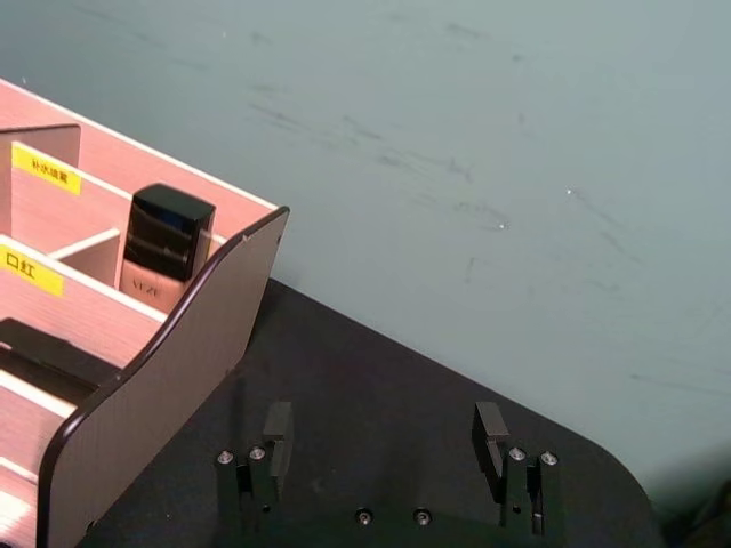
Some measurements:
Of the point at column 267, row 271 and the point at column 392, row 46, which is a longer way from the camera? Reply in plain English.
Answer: That's the point at column 392, row 46.
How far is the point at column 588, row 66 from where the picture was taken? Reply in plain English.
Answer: Roughly 13.7 in.
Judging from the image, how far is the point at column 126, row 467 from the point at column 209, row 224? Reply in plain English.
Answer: I'd say 5.4 in.
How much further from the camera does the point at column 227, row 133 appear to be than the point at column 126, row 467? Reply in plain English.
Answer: The point at column 227, row 133 is farther by 8.9 in.
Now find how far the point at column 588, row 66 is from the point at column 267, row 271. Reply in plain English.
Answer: About 11.6 in apart.
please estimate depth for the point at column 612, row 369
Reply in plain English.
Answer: Approximately 17.0 in.
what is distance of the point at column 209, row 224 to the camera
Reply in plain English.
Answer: Around 9.9 in.
